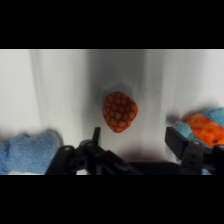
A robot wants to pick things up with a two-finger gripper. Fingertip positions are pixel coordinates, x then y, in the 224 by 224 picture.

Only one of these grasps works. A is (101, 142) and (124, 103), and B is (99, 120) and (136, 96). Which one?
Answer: B

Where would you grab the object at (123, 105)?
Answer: [[98, 118], [139, 100]]

